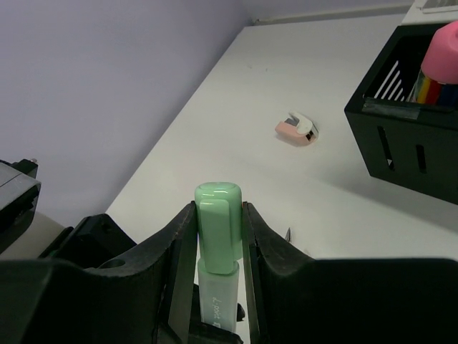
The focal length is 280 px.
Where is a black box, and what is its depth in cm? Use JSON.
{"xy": [406, 140], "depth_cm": 24.3}
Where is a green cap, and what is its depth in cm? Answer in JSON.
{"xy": [218, 200], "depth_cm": 13.7}
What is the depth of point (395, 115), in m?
0.230
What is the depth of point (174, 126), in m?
0.668
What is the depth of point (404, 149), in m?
0.257
